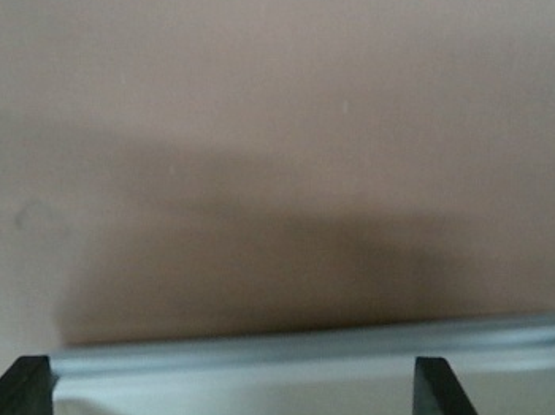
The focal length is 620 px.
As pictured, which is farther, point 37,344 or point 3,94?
point 37,344

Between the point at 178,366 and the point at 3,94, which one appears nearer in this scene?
the point at 3,94

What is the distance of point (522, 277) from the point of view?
0.959ft

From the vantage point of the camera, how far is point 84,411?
0.31 m

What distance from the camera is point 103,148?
0.27m

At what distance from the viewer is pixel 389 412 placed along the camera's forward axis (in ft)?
1.00

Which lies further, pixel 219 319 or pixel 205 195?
pixel 219 319

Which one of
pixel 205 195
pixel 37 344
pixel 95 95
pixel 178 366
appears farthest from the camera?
pixel 37 344

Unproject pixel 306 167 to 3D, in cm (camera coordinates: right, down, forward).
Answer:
(1.3, -1.8, 26.9)

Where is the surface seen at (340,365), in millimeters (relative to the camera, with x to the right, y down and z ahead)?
(29, 74, 295)

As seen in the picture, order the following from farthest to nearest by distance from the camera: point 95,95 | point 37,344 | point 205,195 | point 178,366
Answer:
point 37,344
point 178,366
point 205,195
point 95,95

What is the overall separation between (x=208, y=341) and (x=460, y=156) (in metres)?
0.15

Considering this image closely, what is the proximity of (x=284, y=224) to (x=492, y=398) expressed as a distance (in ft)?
0.43

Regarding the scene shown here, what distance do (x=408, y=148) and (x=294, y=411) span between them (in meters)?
0.14

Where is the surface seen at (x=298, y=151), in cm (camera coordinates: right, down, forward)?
(0.9, -2.5, 26.6)

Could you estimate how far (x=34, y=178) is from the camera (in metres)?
0.28

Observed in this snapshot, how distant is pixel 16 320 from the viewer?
12.57 inches

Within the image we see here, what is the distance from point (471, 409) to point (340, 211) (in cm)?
15.6

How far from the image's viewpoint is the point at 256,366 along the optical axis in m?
0.30

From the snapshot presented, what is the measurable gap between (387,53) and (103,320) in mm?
193

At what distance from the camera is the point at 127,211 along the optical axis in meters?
0.28

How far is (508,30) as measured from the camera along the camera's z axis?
0.777 feet
